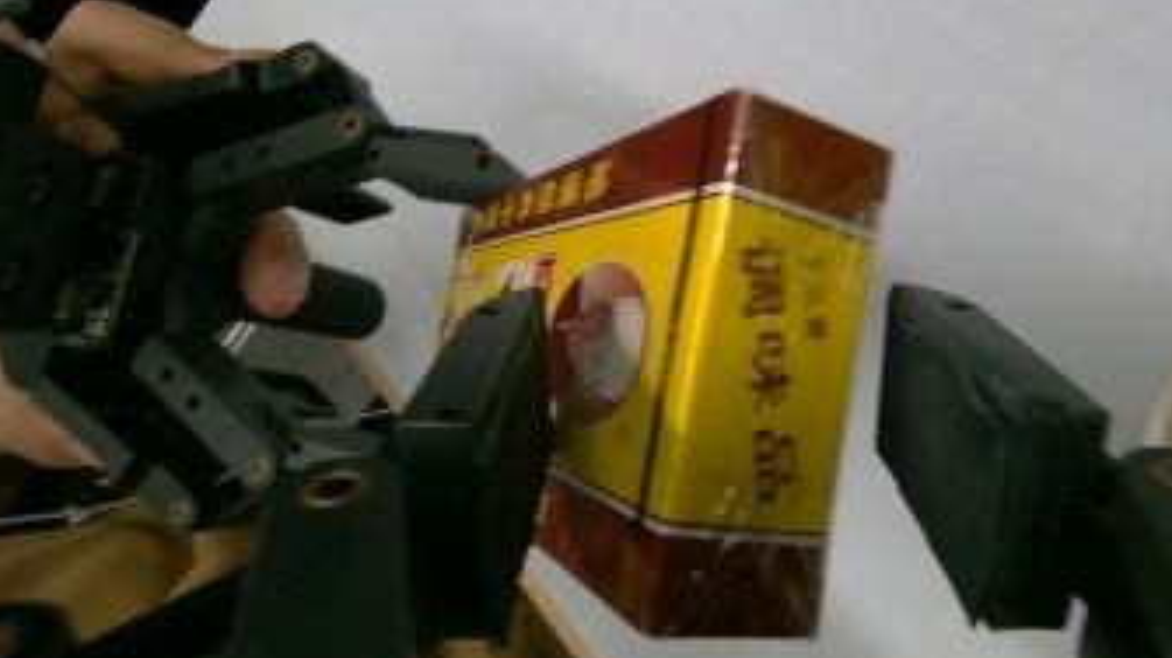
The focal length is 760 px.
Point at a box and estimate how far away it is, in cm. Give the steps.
Position in the image: (694, 239)
Edge pixels: (609, 603), (688, 109)
Apparent span = sqrt((688 - 609)**2 + (603 - 109)**2) = 500 px
Physical span ~ 6.3 cm
Depth = focal length * physical span / apparent span = 760 * 6.3 / 500 = 9.6 cm
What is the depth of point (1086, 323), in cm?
22.3
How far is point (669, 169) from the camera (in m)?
0.10
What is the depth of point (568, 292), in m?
0.12
